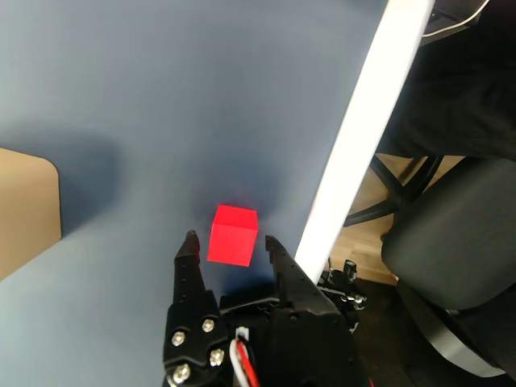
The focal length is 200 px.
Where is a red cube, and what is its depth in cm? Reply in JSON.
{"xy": [232, 235], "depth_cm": 14.0}
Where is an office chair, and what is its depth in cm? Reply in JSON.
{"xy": [451, 266], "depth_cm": 38.9}
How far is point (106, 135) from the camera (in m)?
0.152
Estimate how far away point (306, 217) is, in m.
0.176
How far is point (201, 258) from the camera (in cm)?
18.3
